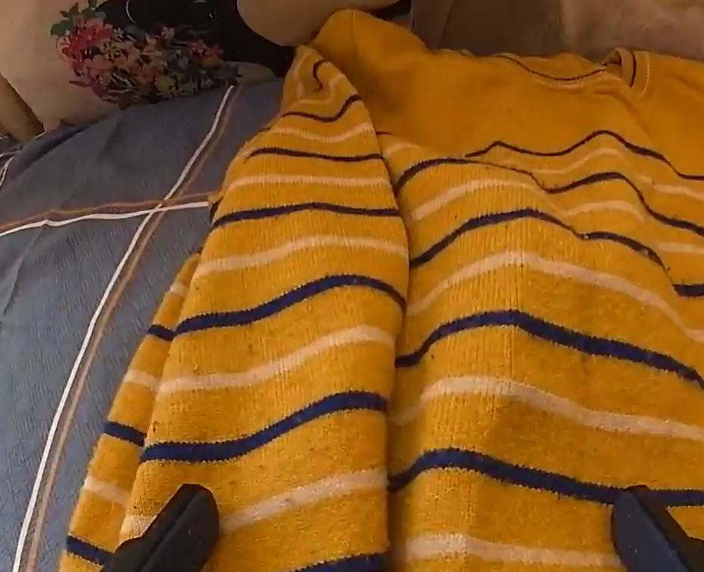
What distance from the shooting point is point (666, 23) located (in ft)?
0.802

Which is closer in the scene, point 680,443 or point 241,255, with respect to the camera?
point 680,443

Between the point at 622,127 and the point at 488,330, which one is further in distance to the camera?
the point at 622,127

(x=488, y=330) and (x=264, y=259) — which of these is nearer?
(x=488, y=330)

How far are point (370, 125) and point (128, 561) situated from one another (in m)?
0.195

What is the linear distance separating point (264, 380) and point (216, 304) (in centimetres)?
3.3

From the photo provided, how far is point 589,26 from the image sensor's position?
10.94 inches

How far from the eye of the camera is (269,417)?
120mm

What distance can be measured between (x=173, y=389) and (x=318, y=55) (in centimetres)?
20.8

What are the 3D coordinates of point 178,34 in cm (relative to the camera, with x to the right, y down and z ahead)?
(-11.8, -16.7, 26.0)

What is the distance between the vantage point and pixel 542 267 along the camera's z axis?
128 mm

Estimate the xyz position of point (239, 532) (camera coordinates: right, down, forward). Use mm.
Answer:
(-30, 59, 101)

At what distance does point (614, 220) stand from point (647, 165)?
6.7 cm

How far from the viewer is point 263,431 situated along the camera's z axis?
117 millimetres

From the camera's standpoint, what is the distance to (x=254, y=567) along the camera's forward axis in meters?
0.093

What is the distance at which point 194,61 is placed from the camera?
0.286 m

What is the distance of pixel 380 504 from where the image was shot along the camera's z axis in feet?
0.321
